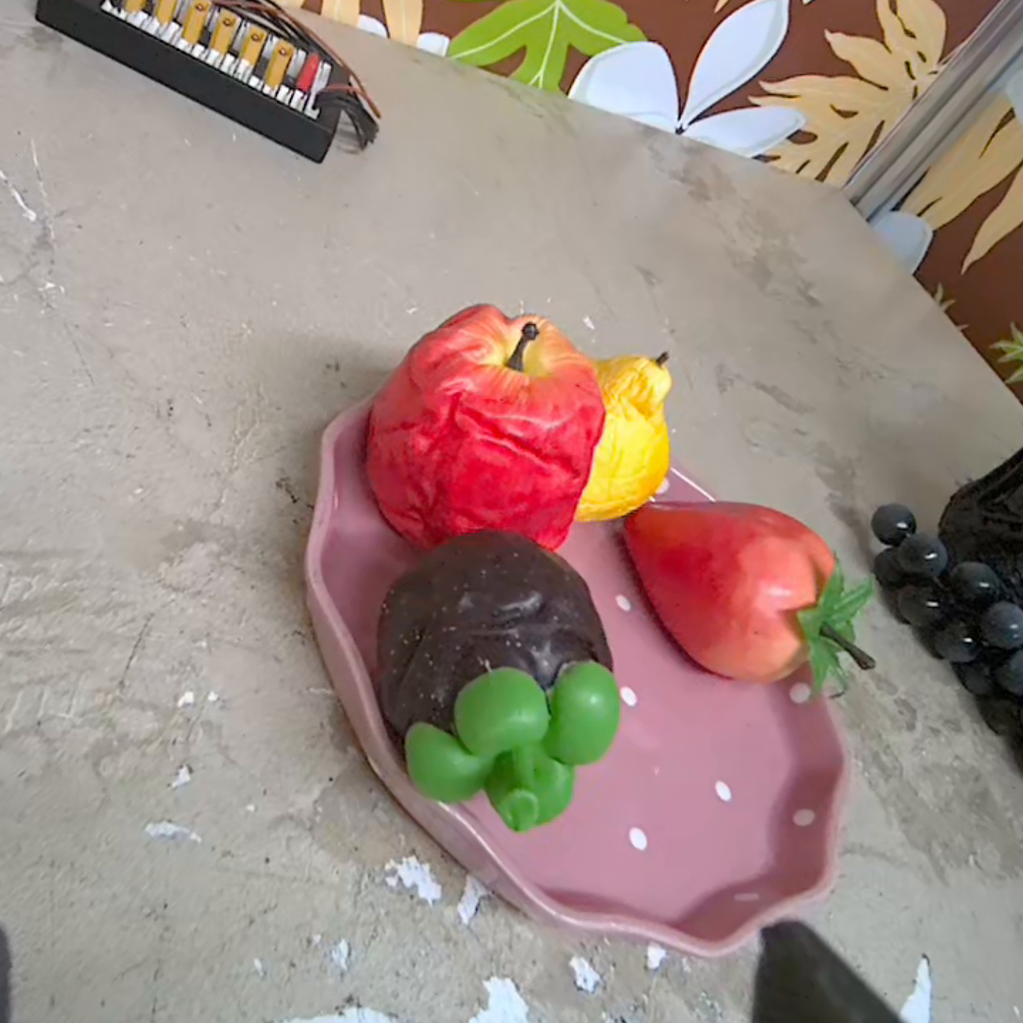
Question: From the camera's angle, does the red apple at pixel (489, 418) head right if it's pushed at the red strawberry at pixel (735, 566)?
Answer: yes

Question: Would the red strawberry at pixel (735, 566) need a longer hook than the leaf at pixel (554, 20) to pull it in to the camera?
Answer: no

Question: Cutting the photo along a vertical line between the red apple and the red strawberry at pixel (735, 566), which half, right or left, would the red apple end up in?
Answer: left

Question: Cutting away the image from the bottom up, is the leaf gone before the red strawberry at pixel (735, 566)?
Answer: no

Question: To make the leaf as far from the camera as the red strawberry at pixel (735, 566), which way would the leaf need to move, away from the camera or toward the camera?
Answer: toward the camera

